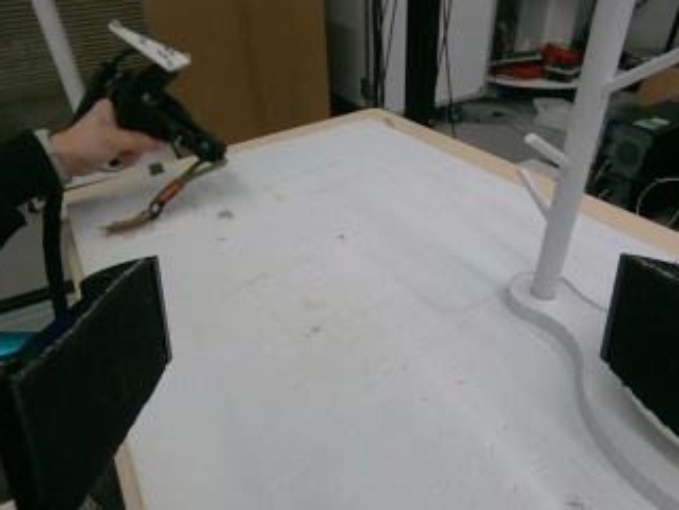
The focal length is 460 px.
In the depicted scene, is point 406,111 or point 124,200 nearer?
point 124,200

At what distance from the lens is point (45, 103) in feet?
7.309

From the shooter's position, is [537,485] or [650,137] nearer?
[537,485]

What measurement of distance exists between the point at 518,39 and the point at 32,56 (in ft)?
9.706

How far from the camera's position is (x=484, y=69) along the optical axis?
2.563 metres

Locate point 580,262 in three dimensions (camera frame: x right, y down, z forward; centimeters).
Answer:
(23.6, 0.7, 45.3)

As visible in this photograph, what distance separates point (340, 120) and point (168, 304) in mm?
521

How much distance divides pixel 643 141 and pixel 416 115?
29.85 inches

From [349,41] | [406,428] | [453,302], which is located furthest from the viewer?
[349,41]

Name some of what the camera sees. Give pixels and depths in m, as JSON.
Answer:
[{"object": "stand", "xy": [582, 137], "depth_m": 0.317}]

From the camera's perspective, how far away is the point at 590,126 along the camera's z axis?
0.312m

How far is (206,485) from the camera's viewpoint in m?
0.290

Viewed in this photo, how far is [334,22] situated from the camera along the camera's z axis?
233.7 cm

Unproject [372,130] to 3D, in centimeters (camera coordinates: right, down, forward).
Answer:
(5.5, -20.9, 77.7)

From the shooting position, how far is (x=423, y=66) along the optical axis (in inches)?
58.05

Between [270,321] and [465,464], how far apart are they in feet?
0.649

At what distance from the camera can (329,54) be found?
2450mm

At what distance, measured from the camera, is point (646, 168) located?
1589 millimetres
